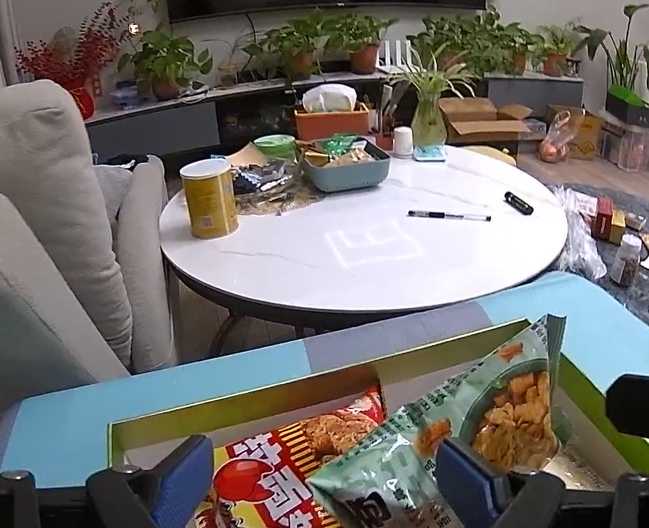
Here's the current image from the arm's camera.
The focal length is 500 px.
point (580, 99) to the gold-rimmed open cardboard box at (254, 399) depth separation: 88.0 inches
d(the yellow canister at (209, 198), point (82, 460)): 21.5 inches
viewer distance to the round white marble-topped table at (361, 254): 29.4 inches
